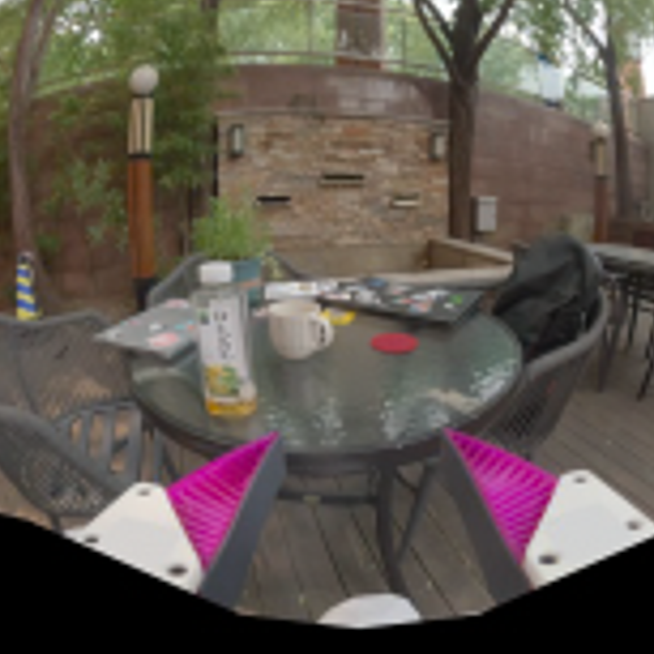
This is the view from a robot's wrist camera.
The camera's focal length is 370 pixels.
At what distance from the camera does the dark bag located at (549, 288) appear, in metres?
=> 0.820 metres.
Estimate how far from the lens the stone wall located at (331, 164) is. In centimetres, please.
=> 330.7 centimetres.
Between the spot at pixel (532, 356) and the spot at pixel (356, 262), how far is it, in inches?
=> 117.6 inches.
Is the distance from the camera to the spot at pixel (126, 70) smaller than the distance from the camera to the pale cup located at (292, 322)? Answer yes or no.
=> No.
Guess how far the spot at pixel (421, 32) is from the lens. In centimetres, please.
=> 295.8 centimetres.
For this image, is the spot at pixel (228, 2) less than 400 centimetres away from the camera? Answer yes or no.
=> Yes.
